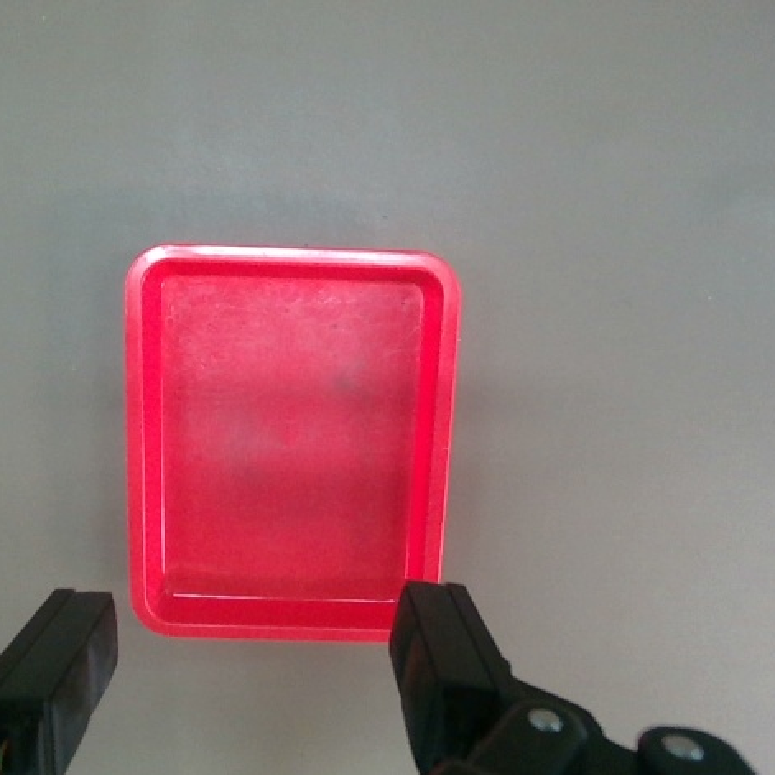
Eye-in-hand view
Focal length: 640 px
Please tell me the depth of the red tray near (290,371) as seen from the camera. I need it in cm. 53.7cm, roughly.
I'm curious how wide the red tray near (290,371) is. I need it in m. 0.261m wide.
